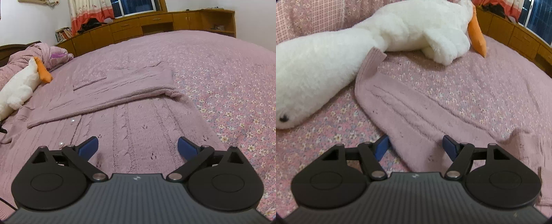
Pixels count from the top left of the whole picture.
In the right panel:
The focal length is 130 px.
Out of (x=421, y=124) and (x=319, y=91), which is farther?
(x=421, y=124)

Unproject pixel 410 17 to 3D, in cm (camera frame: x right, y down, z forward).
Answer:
(-1.4, -22.0, 26.0)

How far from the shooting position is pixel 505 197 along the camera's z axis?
0.035 meters

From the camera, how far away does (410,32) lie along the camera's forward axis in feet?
0.897

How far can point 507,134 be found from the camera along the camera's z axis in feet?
0.648

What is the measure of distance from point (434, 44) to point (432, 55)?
4.2 centimetres

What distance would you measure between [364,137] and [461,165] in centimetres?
13.0

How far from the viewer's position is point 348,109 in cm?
17.9

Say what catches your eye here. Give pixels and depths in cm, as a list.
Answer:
- pink sweater [414,110]: 20.3 cm
- white toy goose [372,39]: 21.3 cm
- bed [499,83]: 33.2 cm

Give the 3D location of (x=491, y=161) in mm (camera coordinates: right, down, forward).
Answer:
(47, 35, 64)

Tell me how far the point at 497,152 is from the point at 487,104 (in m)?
0.197

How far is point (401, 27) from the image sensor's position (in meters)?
0.255

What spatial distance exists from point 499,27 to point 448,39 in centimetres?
203.2

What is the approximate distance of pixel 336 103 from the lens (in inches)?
7.11

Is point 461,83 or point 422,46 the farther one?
point 422,46

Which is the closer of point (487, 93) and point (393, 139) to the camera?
point (393, 139)

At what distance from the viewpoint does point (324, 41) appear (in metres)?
0.126

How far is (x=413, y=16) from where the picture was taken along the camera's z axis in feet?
0.859
